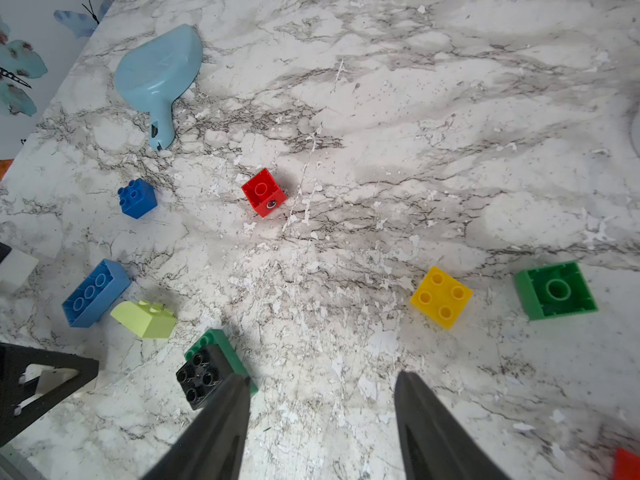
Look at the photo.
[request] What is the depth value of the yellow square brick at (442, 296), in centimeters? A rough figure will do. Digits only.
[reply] 20
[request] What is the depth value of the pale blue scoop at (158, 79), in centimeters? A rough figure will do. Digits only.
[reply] 35
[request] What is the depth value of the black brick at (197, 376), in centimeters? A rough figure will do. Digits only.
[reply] 20
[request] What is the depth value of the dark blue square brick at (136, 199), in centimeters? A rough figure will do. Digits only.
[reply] 30
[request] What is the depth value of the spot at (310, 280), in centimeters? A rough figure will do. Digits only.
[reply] 25
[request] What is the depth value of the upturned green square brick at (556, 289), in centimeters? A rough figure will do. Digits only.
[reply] 19
